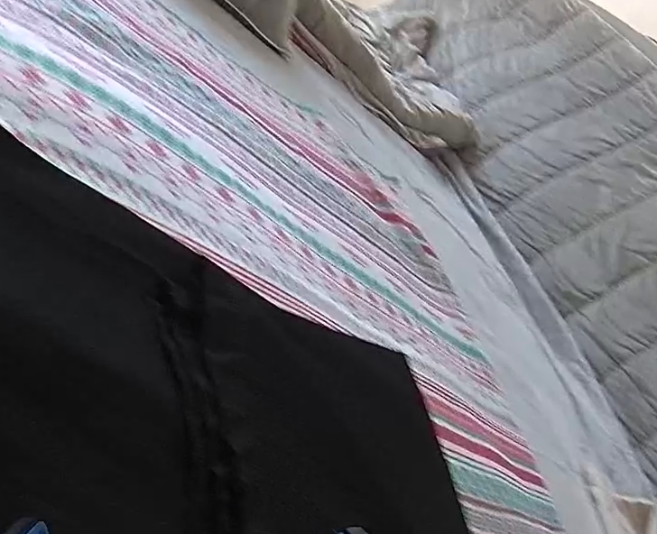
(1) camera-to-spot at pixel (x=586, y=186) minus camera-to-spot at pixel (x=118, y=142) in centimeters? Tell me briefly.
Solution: 100 cm, approximately.
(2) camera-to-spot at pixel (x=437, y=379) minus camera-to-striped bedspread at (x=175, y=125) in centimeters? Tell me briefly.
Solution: 12 cm, approximately.
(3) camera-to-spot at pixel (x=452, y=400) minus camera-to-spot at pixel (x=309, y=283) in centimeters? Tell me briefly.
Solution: 11 cm, approximately.
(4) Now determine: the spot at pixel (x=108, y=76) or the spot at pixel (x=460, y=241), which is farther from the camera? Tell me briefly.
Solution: The spot at pixel (x=460, y=241) is further away.
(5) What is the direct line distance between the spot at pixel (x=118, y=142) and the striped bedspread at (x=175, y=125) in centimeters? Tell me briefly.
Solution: I'd say 9 cm.
